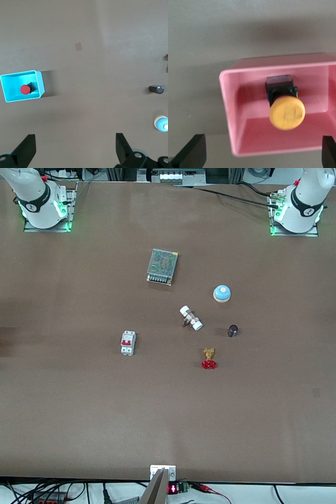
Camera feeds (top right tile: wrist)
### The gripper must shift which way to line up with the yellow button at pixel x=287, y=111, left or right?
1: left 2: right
2: right

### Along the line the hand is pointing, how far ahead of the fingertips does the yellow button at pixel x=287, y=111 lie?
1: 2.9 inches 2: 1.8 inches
2: 1.8 inches

